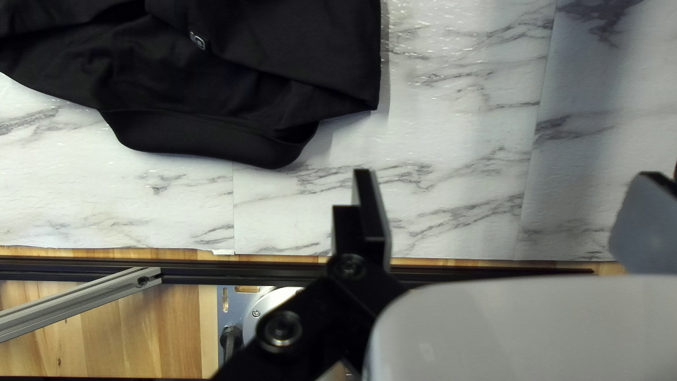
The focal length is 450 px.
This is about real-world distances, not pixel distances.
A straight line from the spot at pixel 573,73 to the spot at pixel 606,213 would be 16 cm long.
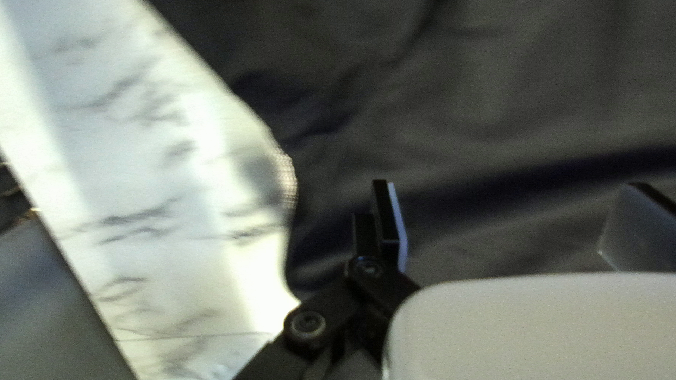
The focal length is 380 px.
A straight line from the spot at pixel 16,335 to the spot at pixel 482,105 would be 39 cm long.
